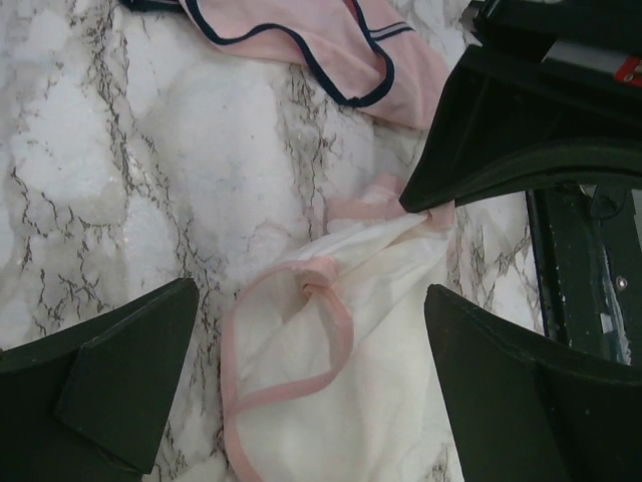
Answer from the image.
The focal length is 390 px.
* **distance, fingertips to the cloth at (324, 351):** 4.1 cm
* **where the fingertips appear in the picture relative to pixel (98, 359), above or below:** above
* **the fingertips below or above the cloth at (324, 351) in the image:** above
